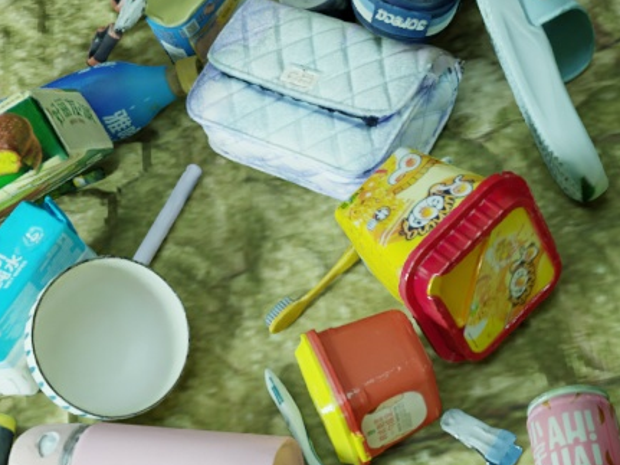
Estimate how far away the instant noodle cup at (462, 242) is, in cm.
91.7
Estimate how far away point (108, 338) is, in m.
0.924
